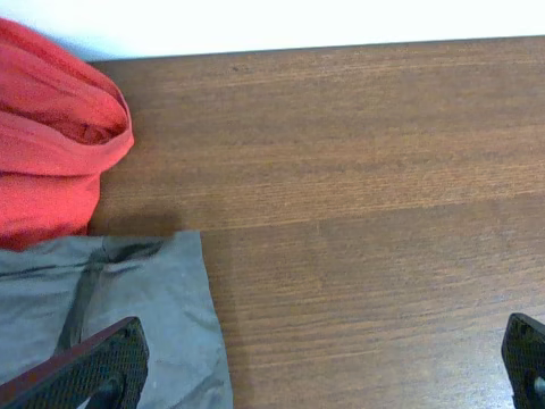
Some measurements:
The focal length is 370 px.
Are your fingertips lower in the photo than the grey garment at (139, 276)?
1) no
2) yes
2
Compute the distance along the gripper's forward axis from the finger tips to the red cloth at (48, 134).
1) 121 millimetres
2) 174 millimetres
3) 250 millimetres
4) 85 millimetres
2
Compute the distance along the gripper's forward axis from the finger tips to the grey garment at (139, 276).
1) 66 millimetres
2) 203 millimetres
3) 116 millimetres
3
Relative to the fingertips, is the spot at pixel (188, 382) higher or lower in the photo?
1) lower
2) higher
1
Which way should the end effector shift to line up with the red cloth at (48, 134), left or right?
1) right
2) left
2
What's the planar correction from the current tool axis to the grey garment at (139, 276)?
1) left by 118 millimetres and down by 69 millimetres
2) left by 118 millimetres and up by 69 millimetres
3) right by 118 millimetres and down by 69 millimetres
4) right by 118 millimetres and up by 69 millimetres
1
